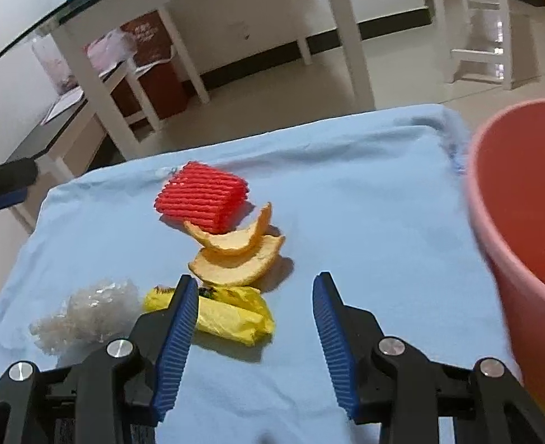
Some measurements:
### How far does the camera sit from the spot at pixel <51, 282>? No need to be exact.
32 cm

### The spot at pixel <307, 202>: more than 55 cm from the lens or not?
no

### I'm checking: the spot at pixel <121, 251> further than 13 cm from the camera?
yes

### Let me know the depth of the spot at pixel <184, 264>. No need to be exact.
28 cm

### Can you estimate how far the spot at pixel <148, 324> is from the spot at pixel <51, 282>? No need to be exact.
32 cm

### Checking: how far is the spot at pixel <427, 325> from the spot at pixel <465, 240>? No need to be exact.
6 cm

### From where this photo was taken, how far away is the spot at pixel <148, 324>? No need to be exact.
9 cm

